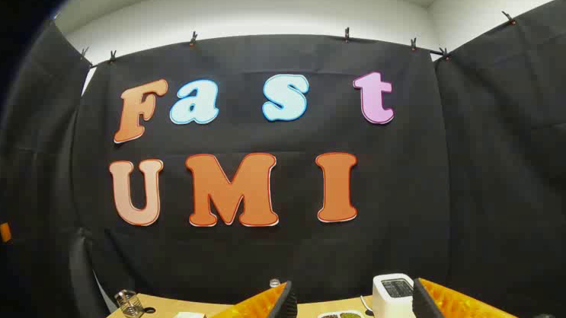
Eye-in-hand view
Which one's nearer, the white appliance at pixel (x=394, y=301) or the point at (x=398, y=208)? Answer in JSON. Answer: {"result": "white appliance at pixel (x=394, y=301)"}
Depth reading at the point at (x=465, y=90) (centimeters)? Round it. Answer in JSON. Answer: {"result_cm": 79}
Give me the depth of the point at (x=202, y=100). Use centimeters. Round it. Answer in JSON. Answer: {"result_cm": 94}
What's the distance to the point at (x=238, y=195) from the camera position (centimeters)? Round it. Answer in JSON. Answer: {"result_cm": 88}
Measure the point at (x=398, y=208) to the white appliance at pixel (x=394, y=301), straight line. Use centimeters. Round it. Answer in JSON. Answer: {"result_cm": 47}
